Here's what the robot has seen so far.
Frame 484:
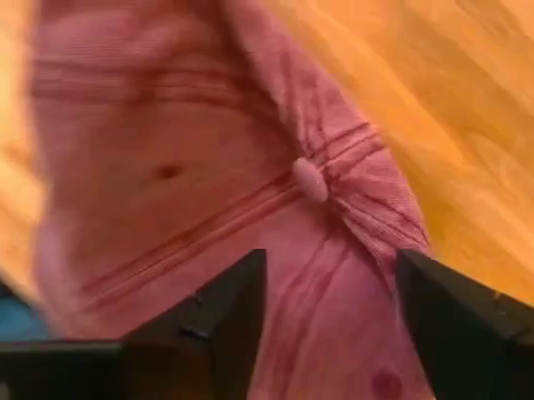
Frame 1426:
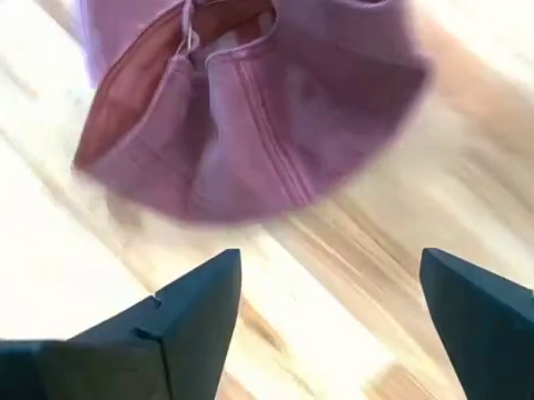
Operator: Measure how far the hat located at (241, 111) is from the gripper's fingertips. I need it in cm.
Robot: Around 14.3 centimetres, I'd say.
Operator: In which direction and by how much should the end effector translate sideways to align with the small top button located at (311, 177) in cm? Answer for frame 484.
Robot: 0.8 centimetres left to line up with the small top button located at (311, 177).
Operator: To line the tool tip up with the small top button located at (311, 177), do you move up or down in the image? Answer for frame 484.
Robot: Go up.
